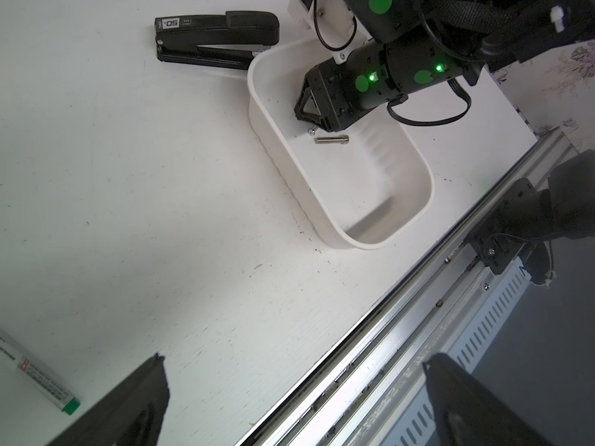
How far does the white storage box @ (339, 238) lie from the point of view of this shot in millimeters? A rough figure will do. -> 288 mm.
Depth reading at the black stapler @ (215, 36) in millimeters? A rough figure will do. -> 318 mm.
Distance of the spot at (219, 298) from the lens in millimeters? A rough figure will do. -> 282 mm.
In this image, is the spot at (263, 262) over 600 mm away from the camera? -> No.
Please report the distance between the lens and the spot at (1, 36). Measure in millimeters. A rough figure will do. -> 280 mm.
